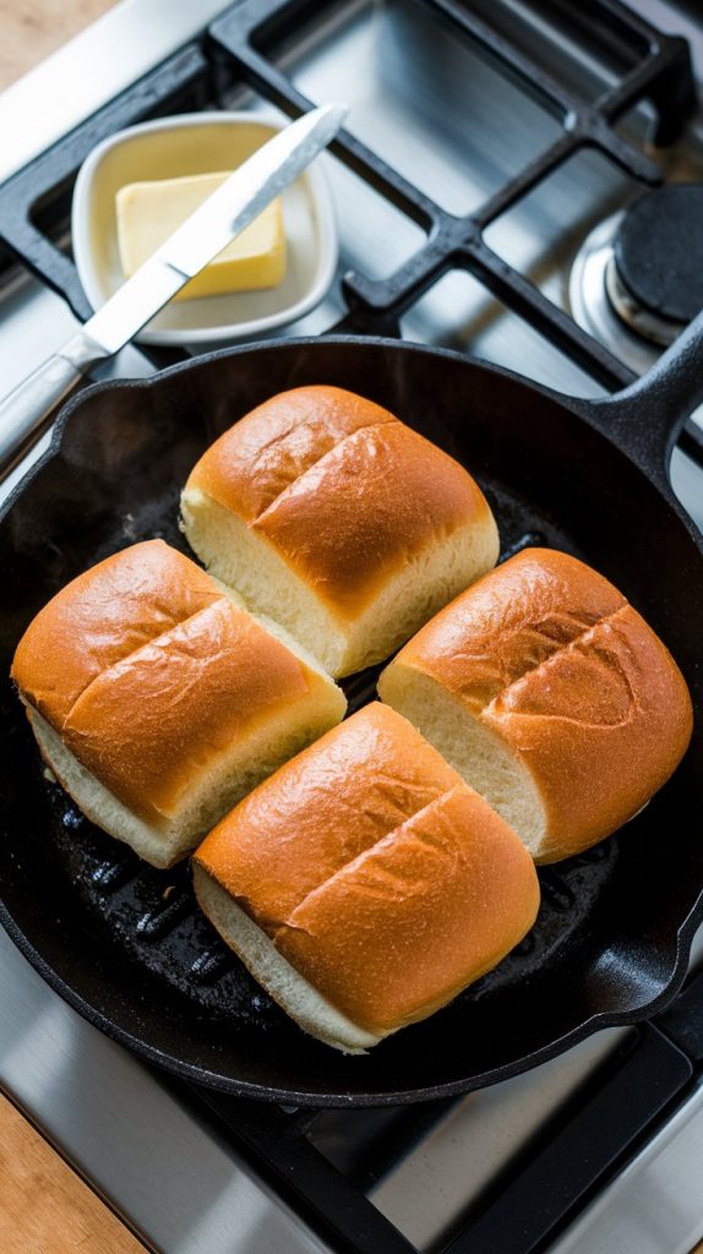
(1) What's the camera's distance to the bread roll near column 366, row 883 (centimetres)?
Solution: 70.3 cm
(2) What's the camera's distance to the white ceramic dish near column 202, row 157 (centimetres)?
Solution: 87.6 cm
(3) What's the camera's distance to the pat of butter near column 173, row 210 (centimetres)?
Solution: 84.4 cm
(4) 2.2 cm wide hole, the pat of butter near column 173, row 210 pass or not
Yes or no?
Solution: no
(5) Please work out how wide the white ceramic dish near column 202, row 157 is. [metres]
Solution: 0.106 m
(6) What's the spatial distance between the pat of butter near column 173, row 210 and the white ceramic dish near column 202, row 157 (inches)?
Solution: 1.8 in
